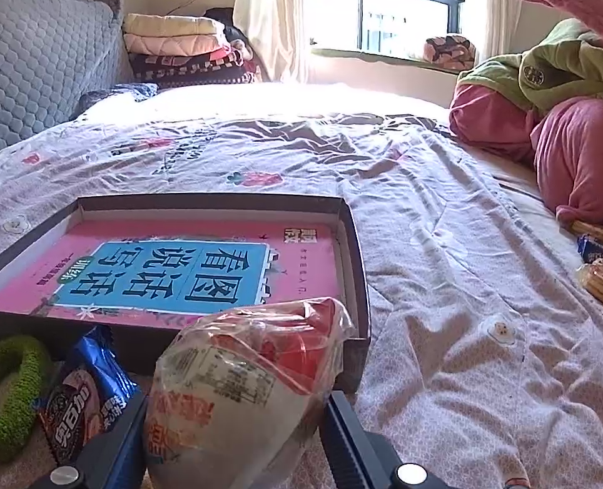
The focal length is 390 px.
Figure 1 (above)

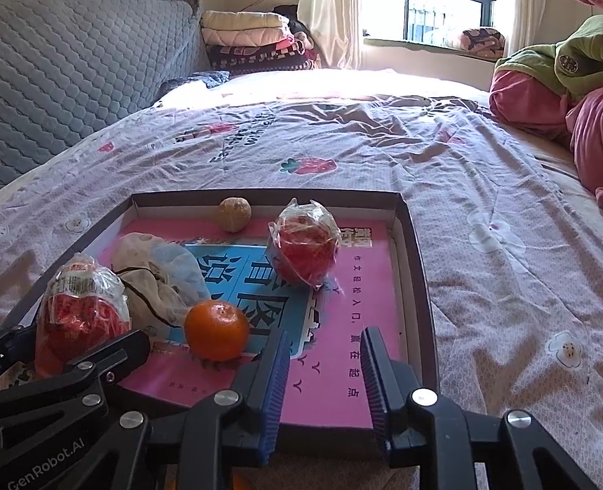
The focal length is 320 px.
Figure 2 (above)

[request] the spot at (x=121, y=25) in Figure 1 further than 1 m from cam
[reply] Yes.
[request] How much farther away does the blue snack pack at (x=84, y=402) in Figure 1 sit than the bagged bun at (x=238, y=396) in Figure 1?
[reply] Approximately 0.053 m.
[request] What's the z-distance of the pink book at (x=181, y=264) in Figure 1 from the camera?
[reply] Approximately 0.308 m.
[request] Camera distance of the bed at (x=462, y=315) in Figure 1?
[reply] Approximately 0.267 m.
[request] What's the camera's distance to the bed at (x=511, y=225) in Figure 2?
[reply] Approximately 0.291 m.
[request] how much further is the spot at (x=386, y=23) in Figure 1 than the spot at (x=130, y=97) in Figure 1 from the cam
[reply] Approximately 2.083 m.
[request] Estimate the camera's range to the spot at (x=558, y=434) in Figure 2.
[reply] Approximately 0.112 m.
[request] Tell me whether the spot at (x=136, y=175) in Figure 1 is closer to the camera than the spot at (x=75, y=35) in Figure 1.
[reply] Yes.
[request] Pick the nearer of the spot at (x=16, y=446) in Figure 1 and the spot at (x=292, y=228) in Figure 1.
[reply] The spot at (x=16, y=446) in Figure 1.
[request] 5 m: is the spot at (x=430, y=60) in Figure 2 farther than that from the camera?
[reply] No.
